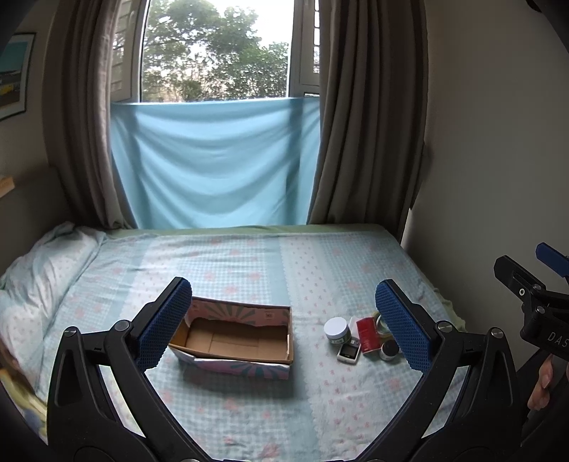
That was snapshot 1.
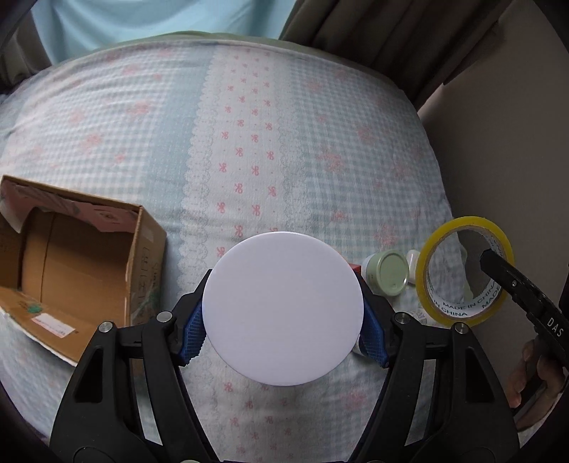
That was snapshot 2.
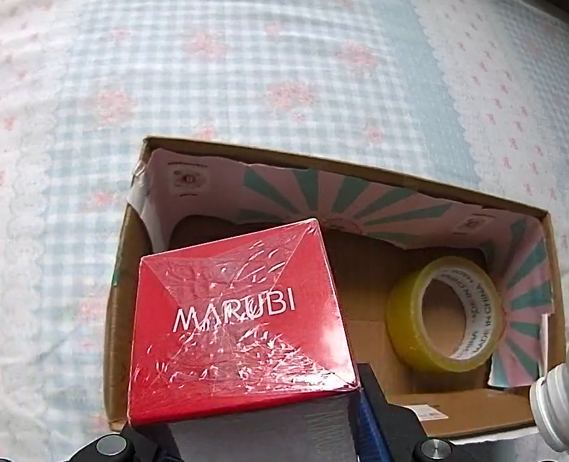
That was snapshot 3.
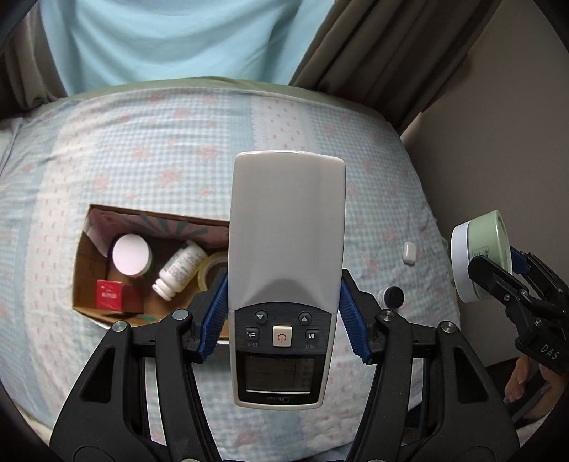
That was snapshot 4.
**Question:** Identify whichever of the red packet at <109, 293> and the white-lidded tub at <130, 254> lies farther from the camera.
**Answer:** The white-lidded tub

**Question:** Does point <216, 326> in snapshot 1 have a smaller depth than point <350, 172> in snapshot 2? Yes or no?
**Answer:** No

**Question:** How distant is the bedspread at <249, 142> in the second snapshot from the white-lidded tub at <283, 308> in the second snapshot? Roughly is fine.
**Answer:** About 0.30 m

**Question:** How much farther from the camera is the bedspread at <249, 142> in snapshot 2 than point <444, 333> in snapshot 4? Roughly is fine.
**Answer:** 0.27 m

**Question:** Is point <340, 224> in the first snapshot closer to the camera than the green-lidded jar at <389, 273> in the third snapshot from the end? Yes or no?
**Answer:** No

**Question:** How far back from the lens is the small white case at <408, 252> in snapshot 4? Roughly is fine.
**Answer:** About 0.51 m

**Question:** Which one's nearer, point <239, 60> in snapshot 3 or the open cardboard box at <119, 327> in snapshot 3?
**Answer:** The open cardboard box at <119, 327> in snapshot 3

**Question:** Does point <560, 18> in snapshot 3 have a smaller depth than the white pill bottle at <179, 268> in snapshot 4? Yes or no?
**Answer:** No

